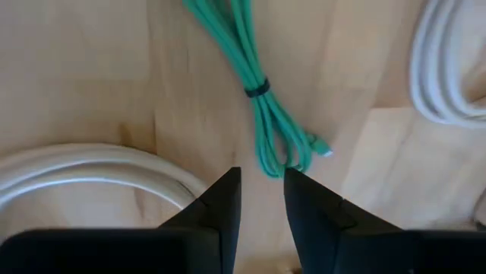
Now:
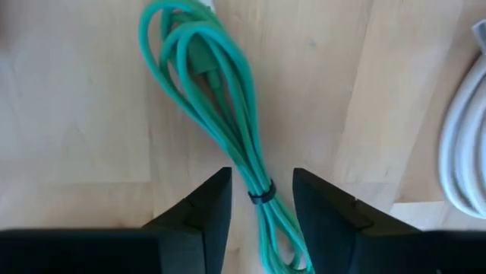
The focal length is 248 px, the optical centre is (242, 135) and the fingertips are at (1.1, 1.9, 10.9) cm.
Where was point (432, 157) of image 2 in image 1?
[404, 69]
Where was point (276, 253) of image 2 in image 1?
[273, 150]
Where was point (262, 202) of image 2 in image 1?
[258, 94]
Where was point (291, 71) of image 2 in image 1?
out of view
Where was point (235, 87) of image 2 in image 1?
out of view
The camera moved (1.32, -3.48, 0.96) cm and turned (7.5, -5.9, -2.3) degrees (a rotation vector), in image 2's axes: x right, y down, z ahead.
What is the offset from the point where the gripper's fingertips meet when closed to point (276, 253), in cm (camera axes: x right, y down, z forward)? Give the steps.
In image 1: (273, 150)
Lens distortion: small
With the camera's turn undone = (273, 150) rotated by (-7.5, 5.9, 2.3) degrees = (299, 185)
Parallax in y = 185 - 253 = -68 px
Pixels from centre = 185 - 135 = 50 px
Depth = (focal length * move down - pixels from centre * move ahead) / parallax = (248 * (-3.48) - 50 * 0.96) / (-68) = (-863.04 - 48) / (-68) = -911.04 / (-68) = 13.4 cm
Right of the camera = (x - centre x) * depth / focal length = (276 - 242) * 13.4 / 248 = 1.8 cm
Down from the camera = (y - centre y) * depth / focal length = (253 - 135) * 13.4 / 248 = 6.4 cm
Offset = (right, down, depth) - fingertips = (1.8, 6.4, 13.4) - (1.1, 1.9, 10.9) = (0.7, 4.5, 2.5) cm
If I closed now, would that point be between the fingertips? no
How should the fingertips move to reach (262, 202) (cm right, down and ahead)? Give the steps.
In image 1: (258, 94)
Lens distortion: small
With the camera's turn undone = (258, 94) rotated by (-7.5, 5.9, 2.3) degrees = (285, 128)
Parallax in y = 128 - 202 = -74 px
Pixels from centre = 128 - 135 = -7 px
Depth = (focal length * move down - pixels from centre * move ahead) / parallax = (248 * (-3.48) - (-7) * 0.96) / (-74) = (-863.04 - (-6.72)) / (-74) = -856.32 / (-74) = 11.6 cm
Right of the camera = (x - centre x) * depth / focal length = (262 - 242) * 11.6 / 248 = 0.9 cm
Down from the camera = (y - centre y) * depth / focal length = (202 - 135) * 11.6 / 248 = 3.1 cm
Offset = (right, down, depth) - fingertips = (0.9, 3.1, 11.6) - (1.1, 1.9, 10.9) = (-0.2, 1.2, 0.7) cm
If I closed now, would that point be between the fingertips? maybe
